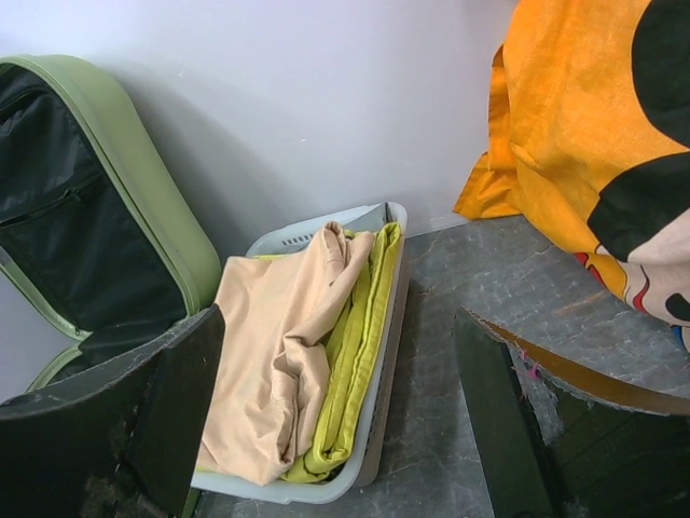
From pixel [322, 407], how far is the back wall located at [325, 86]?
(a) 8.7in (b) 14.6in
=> (b) 14.6in
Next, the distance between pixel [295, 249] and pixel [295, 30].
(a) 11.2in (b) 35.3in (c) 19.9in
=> (a) 11.2in
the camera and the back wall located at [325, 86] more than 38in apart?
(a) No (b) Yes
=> (a) No
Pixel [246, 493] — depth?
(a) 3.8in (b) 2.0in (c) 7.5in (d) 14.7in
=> (d) 14.7in
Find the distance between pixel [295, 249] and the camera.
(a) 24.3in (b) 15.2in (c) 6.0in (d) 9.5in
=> (a) 24.3in
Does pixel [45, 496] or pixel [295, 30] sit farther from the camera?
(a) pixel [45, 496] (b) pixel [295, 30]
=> (b) pixel [295, 30]
